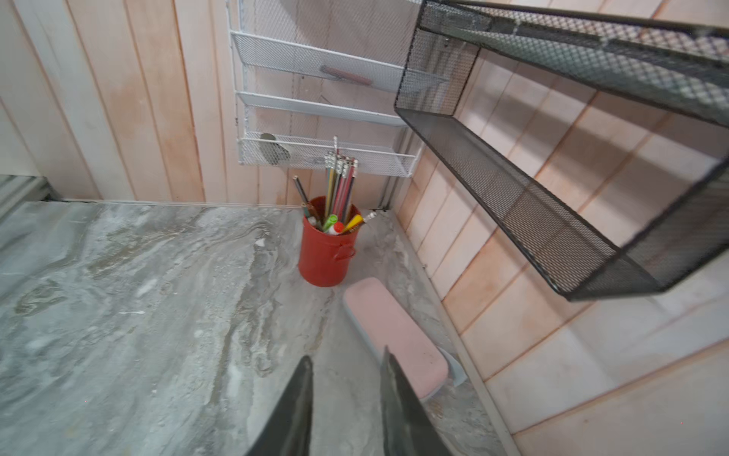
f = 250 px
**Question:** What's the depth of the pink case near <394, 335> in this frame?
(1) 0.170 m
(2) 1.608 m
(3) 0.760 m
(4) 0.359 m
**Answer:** 4

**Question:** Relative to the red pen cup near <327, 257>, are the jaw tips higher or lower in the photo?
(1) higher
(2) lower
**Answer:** 2

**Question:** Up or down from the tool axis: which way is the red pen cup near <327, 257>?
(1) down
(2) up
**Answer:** 1

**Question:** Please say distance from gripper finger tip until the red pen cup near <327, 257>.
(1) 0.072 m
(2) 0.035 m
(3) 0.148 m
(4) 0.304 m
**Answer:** 4

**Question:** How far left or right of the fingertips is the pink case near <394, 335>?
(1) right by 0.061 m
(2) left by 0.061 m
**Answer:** 1

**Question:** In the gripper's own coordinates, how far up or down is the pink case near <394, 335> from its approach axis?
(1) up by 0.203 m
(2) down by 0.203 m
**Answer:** 2

